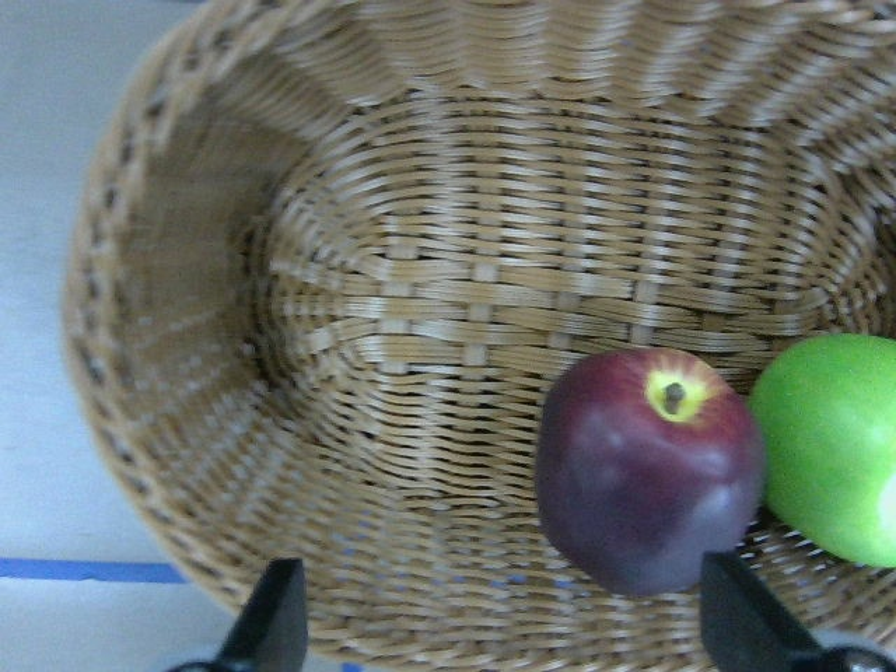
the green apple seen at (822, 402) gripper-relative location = Right: 0.119 m; up: 0.026 m; forward: 0.072 m
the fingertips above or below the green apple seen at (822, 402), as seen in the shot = Below
